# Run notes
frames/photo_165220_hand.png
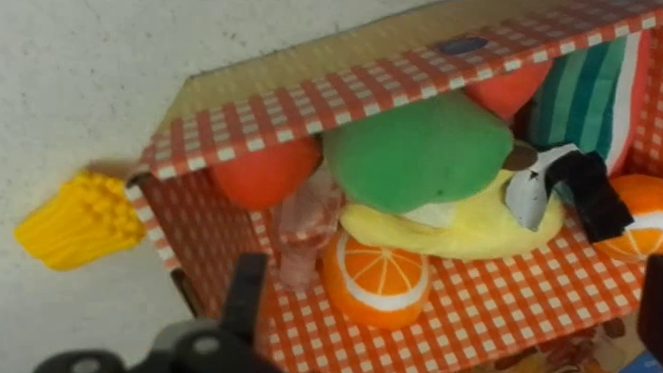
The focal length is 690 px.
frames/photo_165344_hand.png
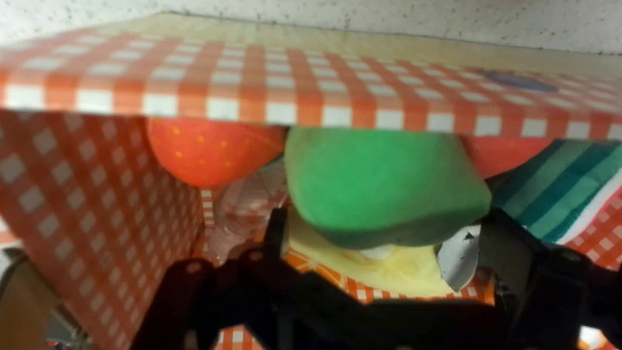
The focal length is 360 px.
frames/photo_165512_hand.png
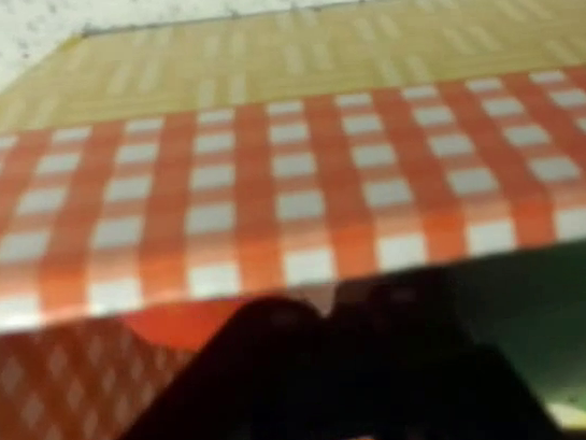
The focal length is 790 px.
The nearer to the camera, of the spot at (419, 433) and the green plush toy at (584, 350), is the spot at (419, 433).
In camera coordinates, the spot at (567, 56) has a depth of 12.6 cm.
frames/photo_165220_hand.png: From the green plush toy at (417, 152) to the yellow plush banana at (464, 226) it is 6.9 cm.
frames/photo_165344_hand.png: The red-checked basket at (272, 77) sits 7.5 cm from the camera.
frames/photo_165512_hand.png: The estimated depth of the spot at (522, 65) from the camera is 12.4 cm.
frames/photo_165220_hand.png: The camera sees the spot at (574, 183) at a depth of 33.6 cm.
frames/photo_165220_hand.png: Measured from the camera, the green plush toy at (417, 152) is 29.1 cm away.
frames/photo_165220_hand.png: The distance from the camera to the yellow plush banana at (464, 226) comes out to 34.3 cm.
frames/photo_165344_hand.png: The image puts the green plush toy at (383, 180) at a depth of 11.8 cm.
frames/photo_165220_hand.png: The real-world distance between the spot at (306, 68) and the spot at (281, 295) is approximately 14.9 cm.
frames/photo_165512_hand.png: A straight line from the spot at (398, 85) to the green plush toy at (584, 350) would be 6.1 cm long.
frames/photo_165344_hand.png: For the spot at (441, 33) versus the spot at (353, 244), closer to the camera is the spot at (353, 244).
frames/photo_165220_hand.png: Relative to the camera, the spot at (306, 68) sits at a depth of 28.9 cm.
